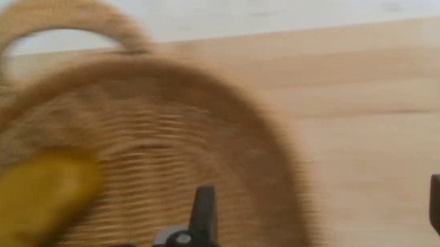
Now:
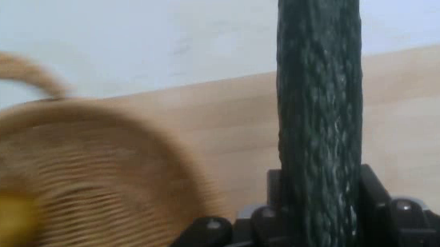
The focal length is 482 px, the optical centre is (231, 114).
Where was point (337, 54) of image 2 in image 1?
out of view
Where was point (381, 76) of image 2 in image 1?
out of view
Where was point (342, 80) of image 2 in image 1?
out of view
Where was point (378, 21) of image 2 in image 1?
out of view
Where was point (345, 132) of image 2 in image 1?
out of view
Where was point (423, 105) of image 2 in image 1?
out of view
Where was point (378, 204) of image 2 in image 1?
on the gripper
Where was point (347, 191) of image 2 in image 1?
out of view
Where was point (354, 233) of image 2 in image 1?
out of view
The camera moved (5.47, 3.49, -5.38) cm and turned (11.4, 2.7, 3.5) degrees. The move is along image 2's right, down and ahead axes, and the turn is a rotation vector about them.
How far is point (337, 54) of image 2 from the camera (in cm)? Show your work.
Same point in image 1: out of view, so can't triangulate
Estimated depth ~ 16.3 cm
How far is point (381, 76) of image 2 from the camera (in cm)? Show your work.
Same point in image 1: out of view, so can't triangulate
Estimated depth ~ 39.2 cm
